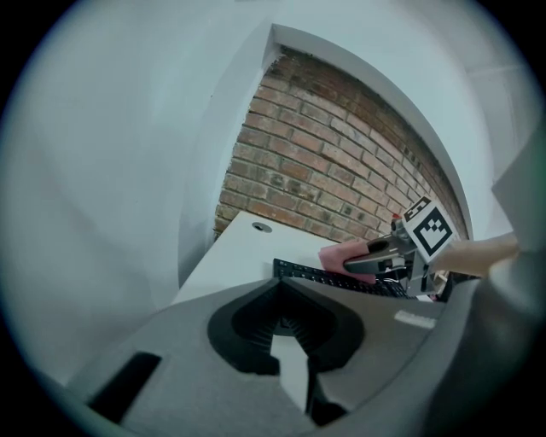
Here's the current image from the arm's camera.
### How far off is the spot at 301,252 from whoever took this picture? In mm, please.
345 mm

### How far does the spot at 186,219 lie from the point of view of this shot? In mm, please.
317 mm

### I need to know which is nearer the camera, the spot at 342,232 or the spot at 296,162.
the spot at 296,162

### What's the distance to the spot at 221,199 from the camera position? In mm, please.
464 mm

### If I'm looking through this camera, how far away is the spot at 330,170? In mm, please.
455 mm

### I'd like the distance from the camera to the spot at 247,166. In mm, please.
436 mm

